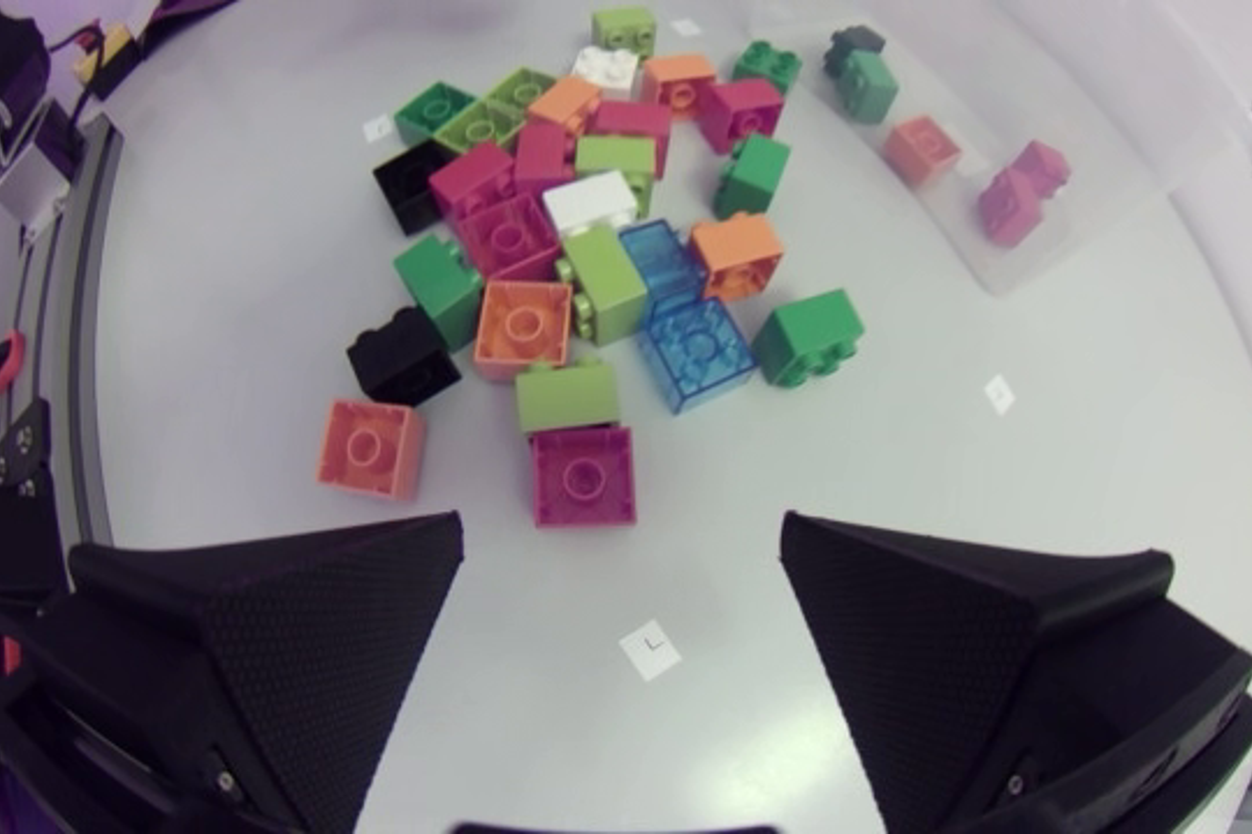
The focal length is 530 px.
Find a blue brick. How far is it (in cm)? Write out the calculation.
Pixel: (692, 346)
Edge pixels: (675, 309), (717, 394)
Apparent span = sqrt((717 - 675)**2 + (394 - 309)**2) = 95 px
Physical span ~ 3.4 cm
Distance = focal length * physical span / apparent span = 530 * 3.4 / 95 = 19.0 cm
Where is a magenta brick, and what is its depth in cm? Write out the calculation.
Pixel: (580, 455)
Edge pixels: (535, 480), (630, 475)
Apparent span = sqrt((630 - 535)**2 + (480 - 475)**2) = 95 px
Physical span ~ 3.1 cm
Distance = focal length * physical span / apparent span = 530 * 3.1 / 95 = 17.3 cm
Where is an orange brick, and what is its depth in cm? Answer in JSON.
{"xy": [738, 251], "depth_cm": 18.4}
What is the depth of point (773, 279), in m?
0.218
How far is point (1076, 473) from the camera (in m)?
0.197
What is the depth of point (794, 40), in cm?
25.0
